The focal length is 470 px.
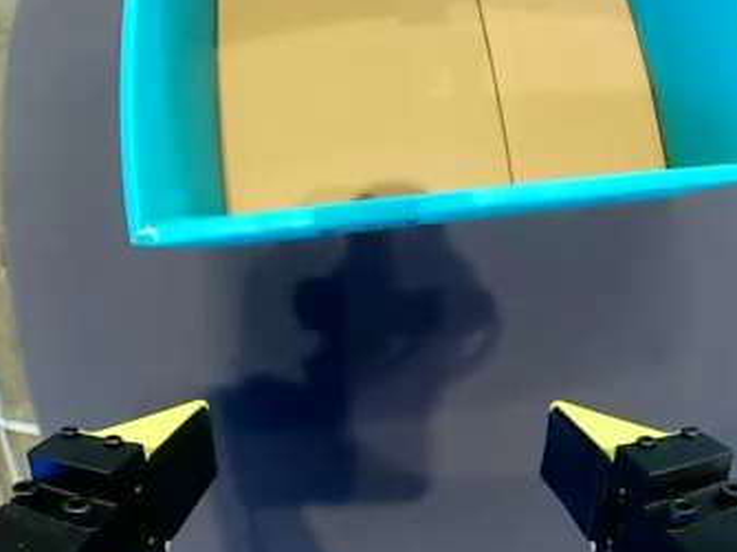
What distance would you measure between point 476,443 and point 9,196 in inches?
18.35

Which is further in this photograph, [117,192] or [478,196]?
[117,192]

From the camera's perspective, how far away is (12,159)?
1.093 ft

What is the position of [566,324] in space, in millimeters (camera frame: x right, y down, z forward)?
(154, 40, 340)

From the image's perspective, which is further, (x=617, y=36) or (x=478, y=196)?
(x=617, y=36)

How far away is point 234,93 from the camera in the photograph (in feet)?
1.06

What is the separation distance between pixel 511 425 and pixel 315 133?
0.891 ft

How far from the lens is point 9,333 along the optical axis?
1.13 meters

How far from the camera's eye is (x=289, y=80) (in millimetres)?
322

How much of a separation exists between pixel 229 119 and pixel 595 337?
332 millimetres

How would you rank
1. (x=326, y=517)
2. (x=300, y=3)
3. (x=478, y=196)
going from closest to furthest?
(x=478, y=196), (x=300, y=3), (x=326, y=517)

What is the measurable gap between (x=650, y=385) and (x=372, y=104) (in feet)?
1.08

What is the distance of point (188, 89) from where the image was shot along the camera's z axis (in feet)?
0.86

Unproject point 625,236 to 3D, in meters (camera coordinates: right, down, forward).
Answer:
(0.208, -0.029, 0.335)

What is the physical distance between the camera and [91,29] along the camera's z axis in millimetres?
324

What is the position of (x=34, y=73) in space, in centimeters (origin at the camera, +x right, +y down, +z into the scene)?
(-32.1, -18.3, 32.7)

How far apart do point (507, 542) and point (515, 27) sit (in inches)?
17.25

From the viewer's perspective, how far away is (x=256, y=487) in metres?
0.35

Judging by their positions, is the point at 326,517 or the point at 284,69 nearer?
the point at 284,69

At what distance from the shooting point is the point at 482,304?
0.34 m

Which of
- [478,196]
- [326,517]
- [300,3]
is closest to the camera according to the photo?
[478,196]

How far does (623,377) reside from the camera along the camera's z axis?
1.128 ft

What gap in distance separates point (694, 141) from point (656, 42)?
0.09 metres
